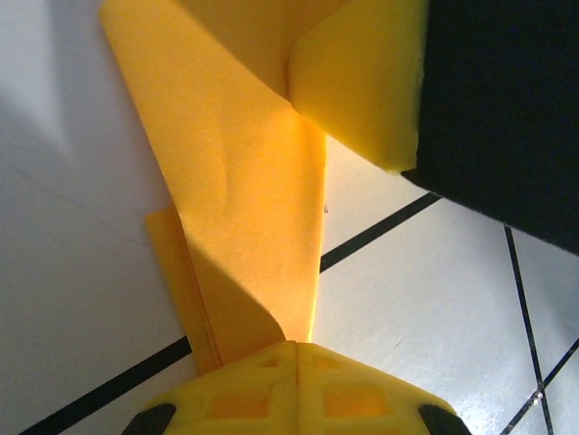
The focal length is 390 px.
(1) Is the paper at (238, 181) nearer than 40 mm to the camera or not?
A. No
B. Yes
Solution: A
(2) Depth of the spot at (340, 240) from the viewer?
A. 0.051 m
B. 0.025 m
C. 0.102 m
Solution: C
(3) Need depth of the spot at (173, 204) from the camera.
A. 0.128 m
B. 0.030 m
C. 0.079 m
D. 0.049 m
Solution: C
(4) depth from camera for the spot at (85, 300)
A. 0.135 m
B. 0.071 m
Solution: B
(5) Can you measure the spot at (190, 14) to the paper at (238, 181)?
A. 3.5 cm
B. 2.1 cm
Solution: A
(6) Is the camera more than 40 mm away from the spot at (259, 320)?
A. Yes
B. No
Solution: A
